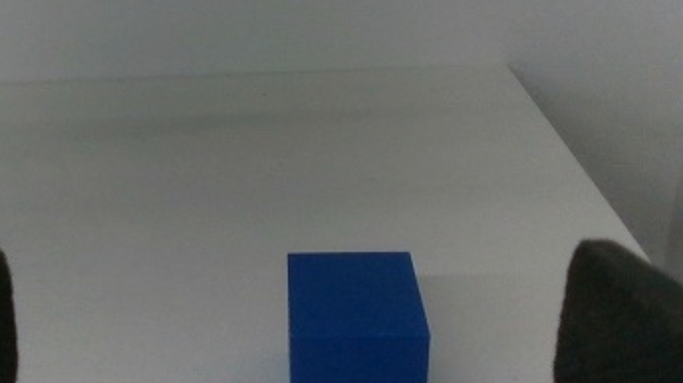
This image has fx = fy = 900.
[request] Give the lateral move that would center the gripper on the blue cube located at (356, 314).
[reply] Right by 4 cm
[request] how far in front of the tool tip is the blue cube located at (356, 314), along the approach
[reply] 18 cm
